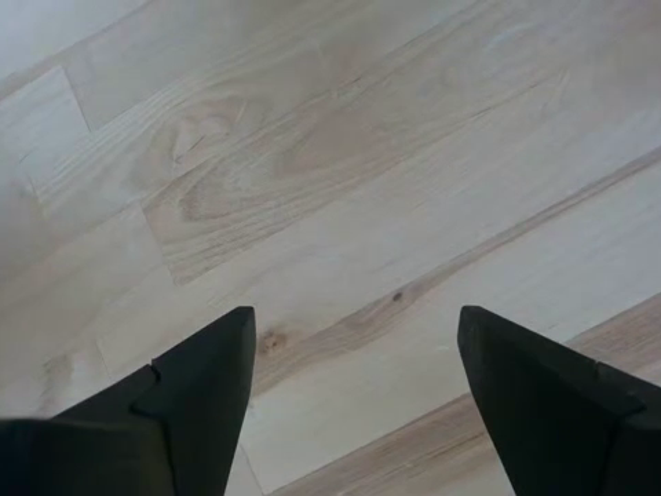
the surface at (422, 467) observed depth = 17.1 cm
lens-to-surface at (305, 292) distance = 19.0 cm
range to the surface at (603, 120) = 18.1 cm
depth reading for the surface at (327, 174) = 19.7 cm
